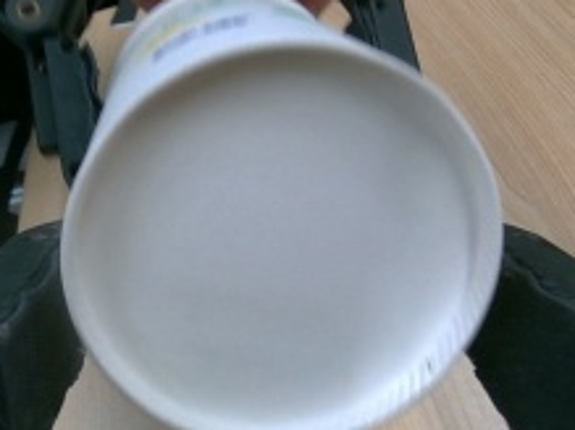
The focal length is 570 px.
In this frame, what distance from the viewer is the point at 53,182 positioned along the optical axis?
0.332 meters

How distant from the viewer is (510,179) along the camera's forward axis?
0.283 metres

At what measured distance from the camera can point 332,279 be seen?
0.235 feet

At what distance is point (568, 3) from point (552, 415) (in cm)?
35.2

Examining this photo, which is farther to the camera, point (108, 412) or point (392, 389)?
point (108, 412)

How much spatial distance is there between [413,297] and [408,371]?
0.034 feet

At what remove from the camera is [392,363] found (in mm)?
76

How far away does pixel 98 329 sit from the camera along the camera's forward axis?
0.074 meters

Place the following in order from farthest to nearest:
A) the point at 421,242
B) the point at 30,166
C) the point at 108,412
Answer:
the point at 30,166 > the point at 108,412 > the point at 421,242

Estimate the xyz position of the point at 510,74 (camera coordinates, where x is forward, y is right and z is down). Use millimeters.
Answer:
(332, 122, -78)

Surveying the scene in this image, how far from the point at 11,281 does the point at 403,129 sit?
5.5 centimetres

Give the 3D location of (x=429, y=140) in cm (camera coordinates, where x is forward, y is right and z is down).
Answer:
(7.1, 1.7, -0.9)

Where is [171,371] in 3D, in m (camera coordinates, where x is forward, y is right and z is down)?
(0.088, -0.018, 0.024)

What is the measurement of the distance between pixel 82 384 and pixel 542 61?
29.6cm

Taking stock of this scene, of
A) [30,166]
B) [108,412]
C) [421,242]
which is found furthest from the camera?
[30,166]

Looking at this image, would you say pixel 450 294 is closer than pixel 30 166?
Yes

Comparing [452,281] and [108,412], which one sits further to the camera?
[108,412]

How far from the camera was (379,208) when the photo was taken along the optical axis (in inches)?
2.99

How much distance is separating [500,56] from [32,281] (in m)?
0.327

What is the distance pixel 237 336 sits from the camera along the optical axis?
8.8 centimetres

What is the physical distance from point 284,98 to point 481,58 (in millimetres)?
298

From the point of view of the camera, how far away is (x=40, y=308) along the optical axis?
0.074 meters

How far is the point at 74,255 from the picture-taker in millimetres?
70
